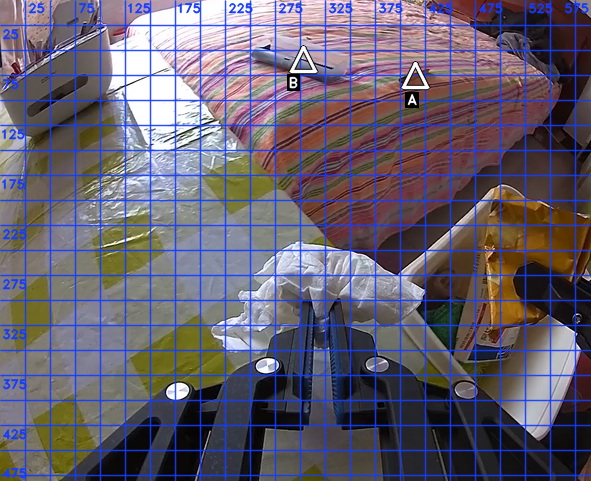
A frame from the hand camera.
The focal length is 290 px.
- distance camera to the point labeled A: 383 millimeters
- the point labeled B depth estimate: 358 millimeters
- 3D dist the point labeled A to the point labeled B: 185 millimeters
